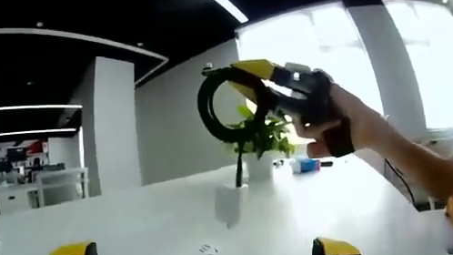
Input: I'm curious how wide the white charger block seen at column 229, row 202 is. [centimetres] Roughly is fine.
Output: Looks like 4 cm.
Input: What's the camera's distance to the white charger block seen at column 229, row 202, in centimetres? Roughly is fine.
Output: The white charger block seen at column 229, row 202 sits about 23 cm away.
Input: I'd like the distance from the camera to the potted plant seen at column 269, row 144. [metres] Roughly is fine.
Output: Approximately 0.87 m.
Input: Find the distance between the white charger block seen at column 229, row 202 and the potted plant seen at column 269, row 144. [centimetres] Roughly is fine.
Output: Just about 71 cm.
